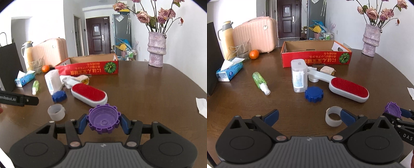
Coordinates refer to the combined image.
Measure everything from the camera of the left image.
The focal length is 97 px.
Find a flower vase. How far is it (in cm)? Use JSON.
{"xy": [156, 49], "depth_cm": 50.5}
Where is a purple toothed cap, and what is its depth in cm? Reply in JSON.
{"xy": [103, 119], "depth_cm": 14.2}
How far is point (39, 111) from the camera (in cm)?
25.9
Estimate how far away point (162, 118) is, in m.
0.21
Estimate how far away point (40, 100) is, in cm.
31.3
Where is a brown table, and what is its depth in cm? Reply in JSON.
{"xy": [149, 90], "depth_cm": 32.6}
